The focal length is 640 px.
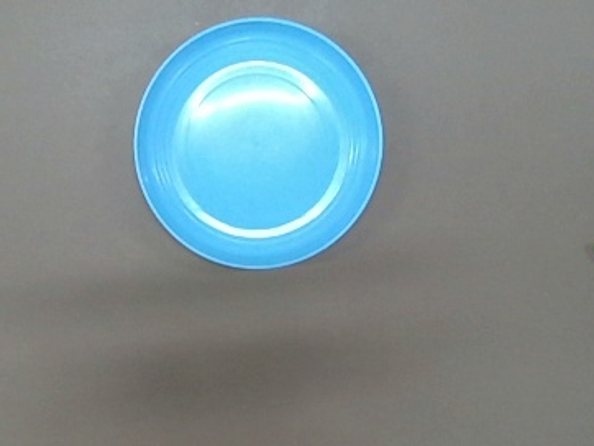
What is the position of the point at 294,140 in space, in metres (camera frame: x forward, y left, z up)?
(0.529, 0.003, 0.067)

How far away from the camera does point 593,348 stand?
1.928 ft

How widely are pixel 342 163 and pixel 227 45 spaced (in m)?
0.13

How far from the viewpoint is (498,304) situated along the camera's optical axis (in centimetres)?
57.3

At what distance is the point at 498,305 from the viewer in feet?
1.88

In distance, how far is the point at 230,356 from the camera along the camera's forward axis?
0.55 meters

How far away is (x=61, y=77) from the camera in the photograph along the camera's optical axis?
50.7 cm

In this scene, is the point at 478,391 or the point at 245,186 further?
the point at 478,391

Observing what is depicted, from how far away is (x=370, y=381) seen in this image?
56.9 centimetres

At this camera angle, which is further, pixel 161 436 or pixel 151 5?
pixel 161 436

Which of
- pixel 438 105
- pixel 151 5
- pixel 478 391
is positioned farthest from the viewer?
pixel 478 391

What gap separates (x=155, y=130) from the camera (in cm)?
50.7

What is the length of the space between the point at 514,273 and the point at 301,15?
282mm

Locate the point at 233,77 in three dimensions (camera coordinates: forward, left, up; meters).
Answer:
(0.517, 0.052, 0.117)

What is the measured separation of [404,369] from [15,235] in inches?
14.10

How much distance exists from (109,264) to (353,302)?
213 millimetres

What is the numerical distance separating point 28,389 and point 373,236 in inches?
13.05

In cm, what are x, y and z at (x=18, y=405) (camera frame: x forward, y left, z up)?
(53.6, 24.9, -16.4)

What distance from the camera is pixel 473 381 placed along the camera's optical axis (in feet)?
1.90

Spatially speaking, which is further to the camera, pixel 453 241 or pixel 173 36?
pixel 453 241

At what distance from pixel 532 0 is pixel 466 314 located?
0.26m

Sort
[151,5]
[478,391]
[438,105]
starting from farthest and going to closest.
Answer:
[478,391]
[438,105]
[151,5]

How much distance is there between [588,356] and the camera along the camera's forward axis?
23.15 inches
